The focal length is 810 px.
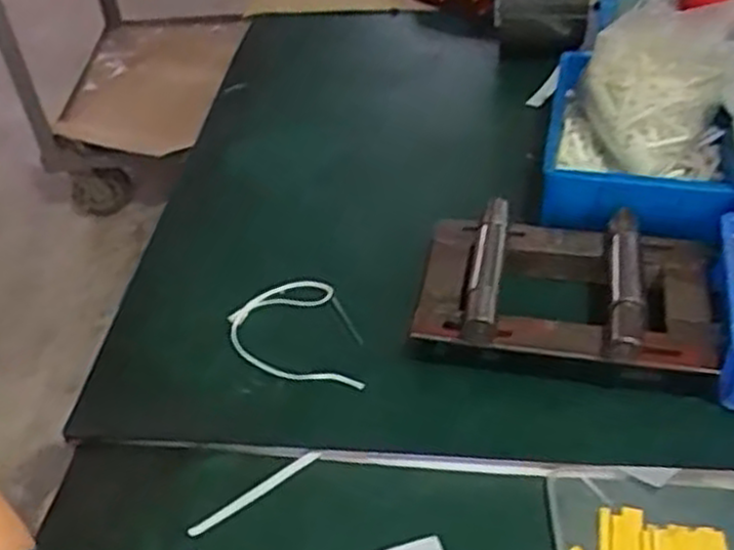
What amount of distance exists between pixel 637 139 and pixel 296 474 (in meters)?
0.38

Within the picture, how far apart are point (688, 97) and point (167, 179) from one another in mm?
1448

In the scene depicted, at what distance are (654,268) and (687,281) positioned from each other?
1.08 inches

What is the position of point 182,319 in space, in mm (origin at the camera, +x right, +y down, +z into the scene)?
(-141, 34, 617)

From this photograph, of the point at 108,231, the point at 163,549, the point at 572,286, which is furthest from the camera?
the point at 108,231

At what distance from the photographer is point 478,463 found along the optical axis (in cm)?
50.4

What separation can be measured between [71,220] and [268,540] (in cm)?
192.9

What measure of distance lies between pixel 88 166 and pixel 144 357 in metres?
1.45

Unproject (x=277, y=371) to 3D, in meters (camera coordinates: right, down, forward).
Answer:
(-0.064, 0.068, 0.570)

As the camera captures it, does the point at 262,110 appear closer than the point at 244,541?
No

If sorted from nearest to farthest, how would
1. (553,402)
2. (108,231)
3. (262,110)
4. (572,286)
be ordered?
(553,402) < (572,286) < (262,110) < (108,231)

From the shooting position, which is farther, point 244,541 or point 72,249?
point 72,249

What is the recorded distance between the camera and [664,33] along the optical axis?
2.109 ft

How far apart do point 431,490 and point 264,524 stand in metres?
0.10

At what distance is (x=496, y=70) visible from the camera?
2.935 ft

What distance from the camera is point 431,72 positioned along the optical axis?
0.95 metres

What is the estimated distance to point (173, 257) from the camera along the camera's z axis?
0.67m

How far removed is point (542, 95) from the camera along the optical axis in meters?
0.83

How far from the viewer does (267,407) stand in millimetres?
549

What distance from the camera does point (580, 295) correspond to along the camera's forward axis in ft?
1.99

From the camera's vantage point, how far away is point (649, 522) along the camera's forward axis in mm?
469

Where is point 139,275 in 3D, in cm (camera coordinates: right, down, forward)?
(-18.2, 0.0, 64.5)

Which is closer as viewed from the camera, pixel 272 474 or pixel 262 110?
pixel 272 474
